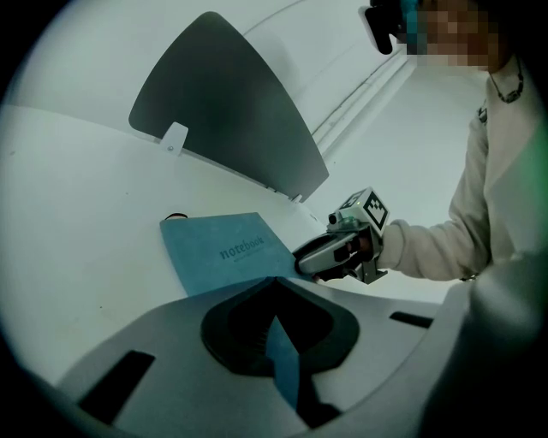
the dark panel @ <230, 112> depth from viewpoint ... 215 mm
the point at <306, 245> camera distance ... 221 mm
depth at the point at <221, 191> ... 241 mm
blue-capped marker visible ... NO
